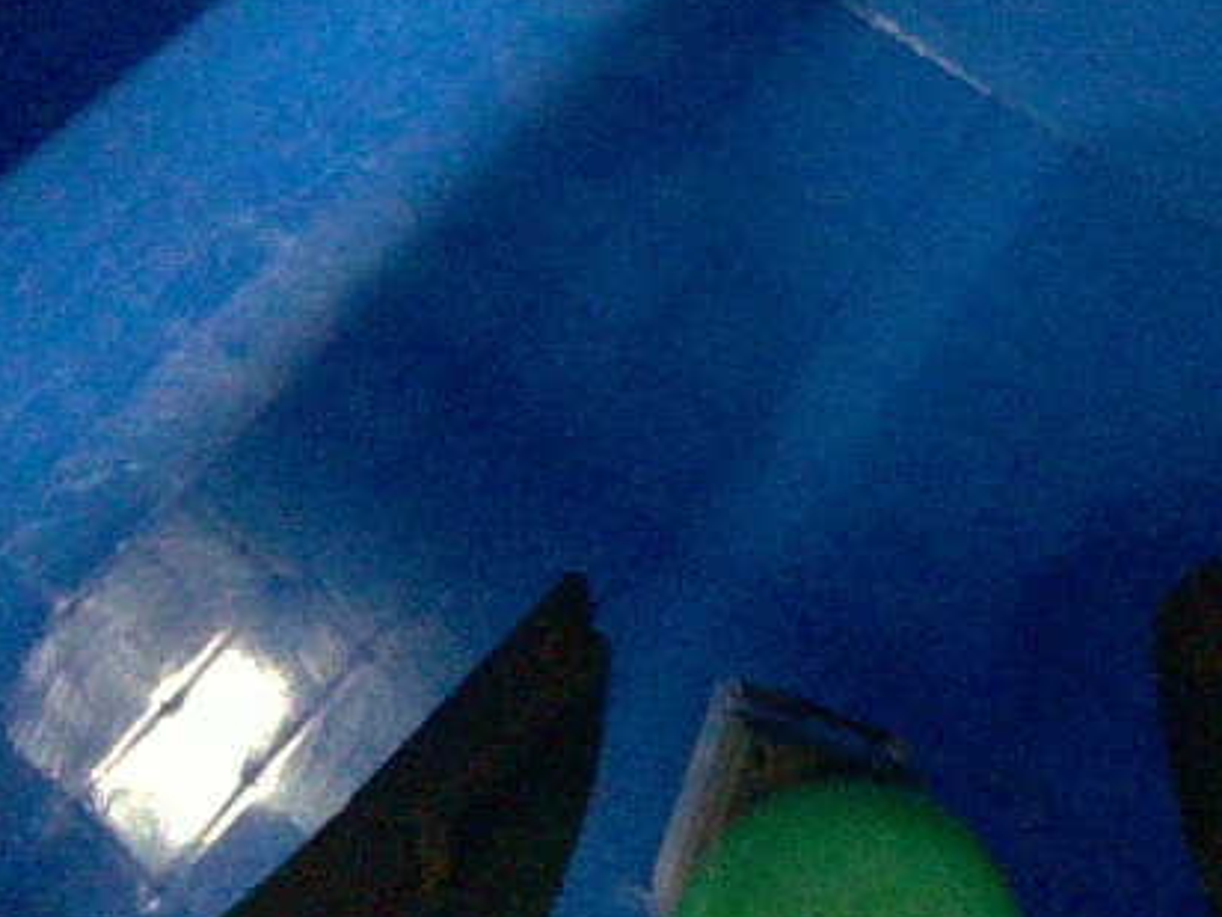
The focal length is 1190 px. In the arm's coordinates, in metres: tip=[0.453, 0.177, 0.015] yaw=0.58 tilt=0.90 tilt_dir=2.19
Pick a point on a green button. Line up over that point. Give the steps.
Green button: pixel (846, 912)
Spot straight below the gripper: (861, 728)
Error right in the image ≈ -0.003 m
Error up in the image ≈ -0.023 m
Image right, in the arm's axes = (cos(yaw), sin(yaw)) = (cos(0.58), sin(0.58)) = (0.836, 0.548)
Image up, in the arm's axes = (-sin(yaw), cos(yaw)) = (-0.548, 0.836)
Move = error right × image right + error up × image up = -0.003 × (0.836, 0.548) + (-0.023) × (-0.548, 0.836) = (0.010, -0.021) m
New position = tip + move = (0.453, 0.177) + (0.010, -0.021) = (0.463, 0.156) m
Length of the move = √(0.010² + (-0.021)²) = 0.023 m
Lined up before moving (within 0.02 m)? 0.023 ≥ 0.02, so no
